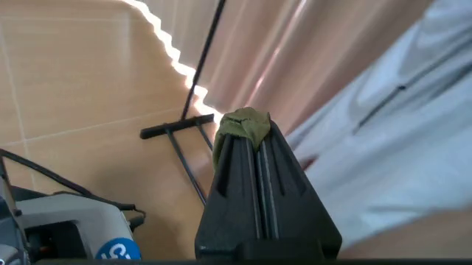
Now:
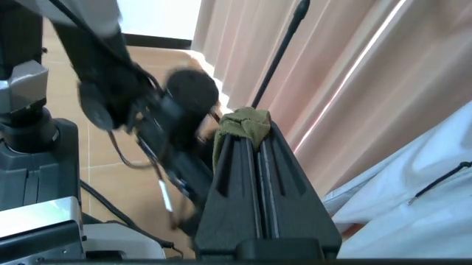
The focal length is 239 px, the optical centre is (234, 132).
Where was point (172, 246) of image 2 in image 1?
[133, 208]
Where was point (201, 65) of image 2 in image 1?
[146, 16]
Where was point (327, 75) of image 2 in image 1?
[278, 17]
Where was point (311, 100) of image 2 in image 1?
[263, 46]
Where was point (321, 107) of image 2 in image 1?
[273, 53]
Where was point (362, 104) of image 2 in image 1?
[312, 46]
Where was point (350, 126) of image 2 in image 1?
[302, 70]
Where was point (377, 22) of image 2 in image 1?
out of view
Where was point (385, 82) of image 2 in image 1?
[333, 21]
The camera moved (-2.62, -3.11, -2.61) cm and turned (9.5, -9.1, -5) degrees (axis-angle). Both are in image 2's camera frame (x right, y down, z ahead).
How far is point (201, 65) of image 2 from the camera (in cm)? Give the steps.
Same point in image 1: (146, 16)
Lens distortion: small
Without the rotation = (146, 16) rotated by (-9.5, 9.1, 5) degrees = (199, 60)
Parallax in y = 60 - 65 = -5 px, too small to triangulate
Estimated depth ~ 160.5 cm
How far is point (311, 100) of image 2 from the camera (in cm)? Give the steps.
Same point in image 1: (263, 46)
Lens distortion: small
Without the rotation = (263, 46) rotated by (-9.5, 9.1, 5) degrees = (306, 91)
Parallax in y = 91 - 100 = -9 px, too small to triangulate
Estimated depth ~ 87.6 cm
